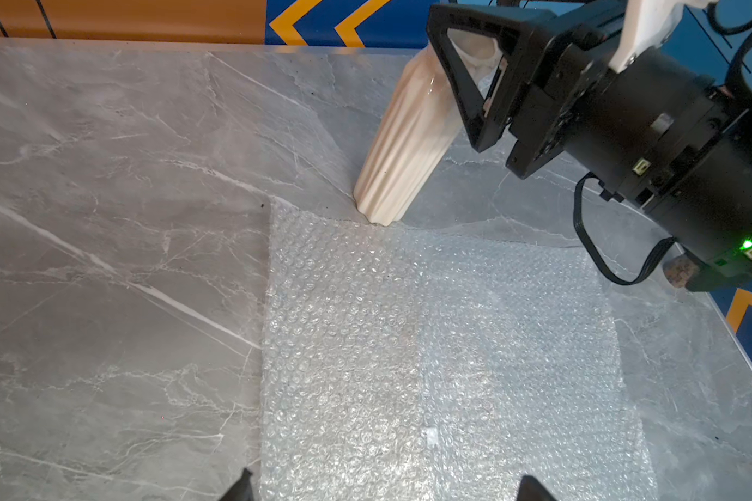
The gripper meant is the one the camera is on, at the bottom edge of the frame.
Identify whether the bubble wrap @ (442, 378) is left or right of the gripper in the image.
Right.

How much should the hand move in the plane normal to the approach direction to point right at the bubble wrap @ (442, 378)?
Move the gripper 4.8 cm right and 13.7 cm down.

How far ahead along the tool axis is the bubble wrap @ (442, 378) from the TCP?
21.0 cm along the approach axis.

